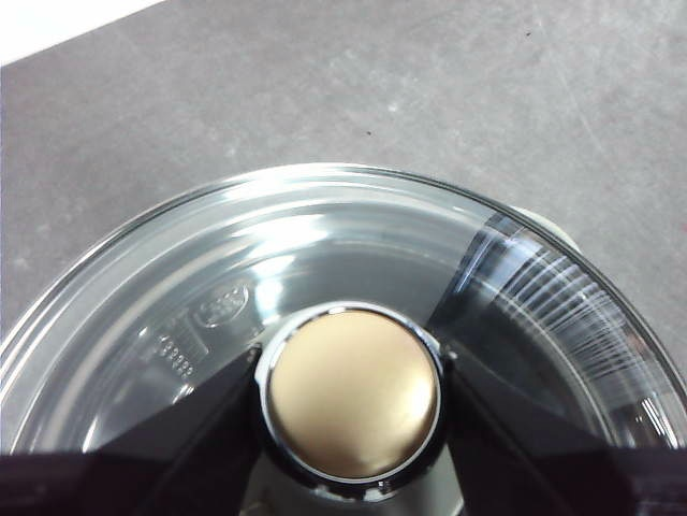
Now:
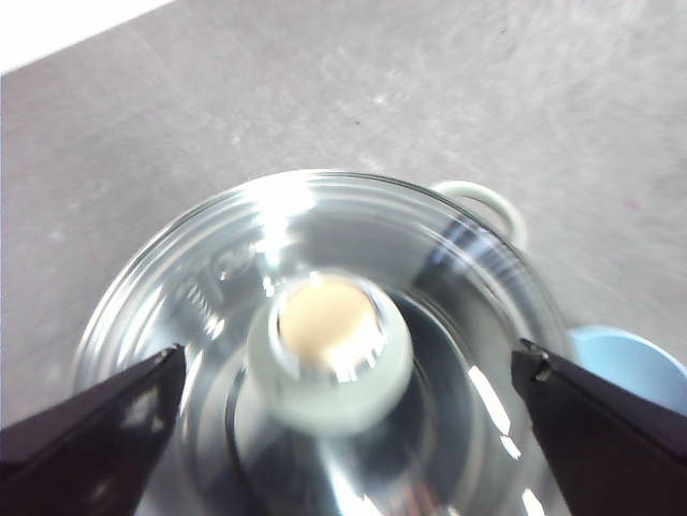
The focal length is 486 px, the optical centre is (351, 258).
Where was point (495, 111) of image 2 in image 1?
[523, 120]
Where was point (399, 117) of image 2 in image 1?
[416, 127]
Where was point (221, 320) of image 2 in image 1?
hidden
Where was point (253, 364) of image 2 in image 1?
hidden
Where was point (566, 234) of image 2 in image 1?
[612, 262]
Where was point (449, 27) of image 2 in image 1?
[468, 29]
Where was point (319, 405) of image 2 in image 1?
out of view
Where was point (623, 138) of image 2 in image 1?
[669, 151]
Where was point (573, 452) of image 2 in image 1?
on the gripper
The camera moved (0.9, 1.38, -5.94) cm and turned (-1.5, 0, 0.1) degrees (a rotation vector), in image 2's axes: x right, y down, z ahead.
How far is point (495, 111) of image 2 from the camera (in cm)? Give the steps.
In image 1: (523, 120)
Lens distortion: small
Corrected for the turn = (523, 120) rotated by (1.5, 0, -0.1) degrees = (524, 106)
Disparity in x = 524 - 495 = 29 px
Pixels from centre = 524 - 351 = 173 px
Depth = (focal length * move right - pixels from centre * move ahead) / disparity = (486 * 0.9 - 173 * (-5.94)) / 29 = (437.4 - (-1027.62)) / 29 = 1465.02 / 29 = 50.5 cm
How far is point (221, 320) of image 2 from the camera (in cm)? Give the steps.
In image 1: hidden, so can't triangulate
Depth by eye ~ 30.3 cm
